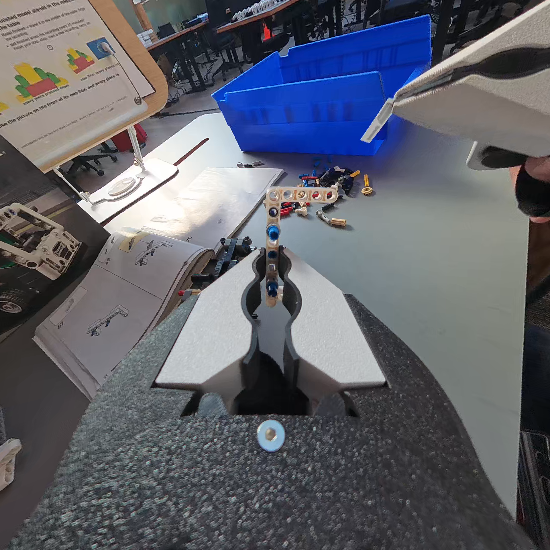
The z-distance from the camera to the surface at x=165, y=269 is 27 cm.
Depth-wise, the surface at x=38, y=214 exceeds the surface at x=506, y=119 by 21 cm.
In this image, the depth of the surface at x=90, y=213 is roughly 47 cm.
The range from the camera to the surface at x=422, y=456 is 5 cm.
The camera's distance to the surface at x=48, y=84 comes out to 34 cm.
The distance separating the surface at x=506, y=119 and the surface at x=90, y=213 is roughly 61 cm.
